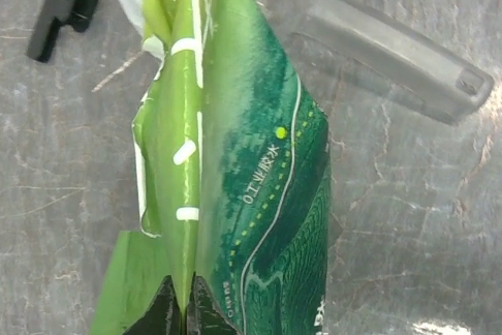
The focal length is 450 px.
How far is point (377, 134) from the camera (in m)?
0.285
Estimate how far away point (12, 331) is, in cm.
38.3
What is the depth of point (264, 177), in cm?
17.8
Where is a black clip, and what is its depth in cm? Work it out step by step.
Position in the image: (72, 9)
Opposite edges: (40, 13), (85, 29)
Span in pixels = √((85 - 40)² + (29 - 13)²) = 48 px
Real span ≈ 3.8 cm
Distance from the camera = focal length · real span / span in pixels = 450 · 3.8 / 48 = 35.6 cm
